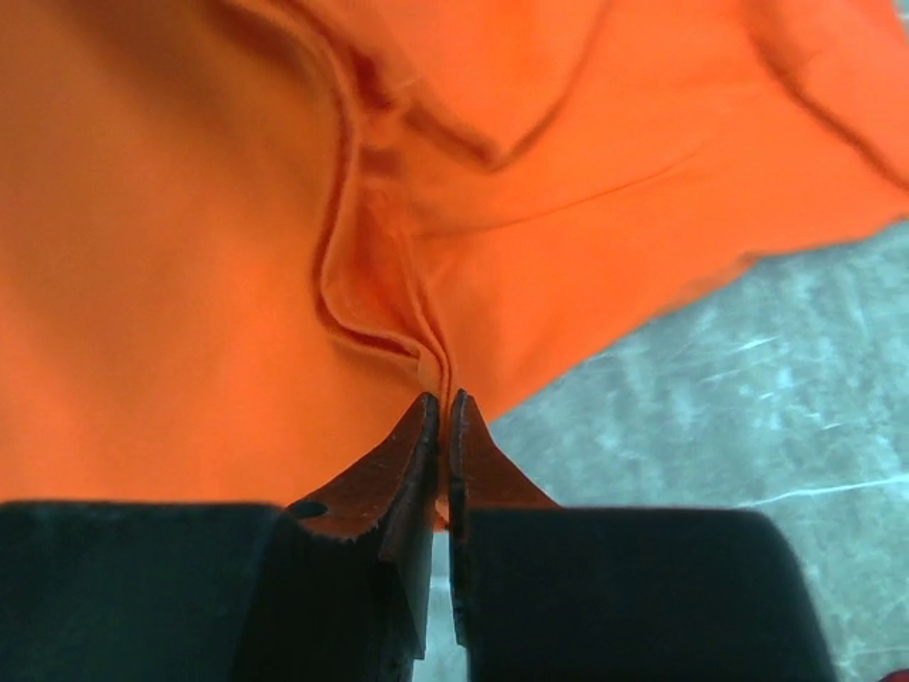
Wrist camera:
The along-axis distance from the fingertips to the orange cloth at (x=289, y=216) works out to 6.2cm.
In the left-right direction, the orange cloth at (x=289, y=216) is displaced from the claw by 5.2cm to the left.
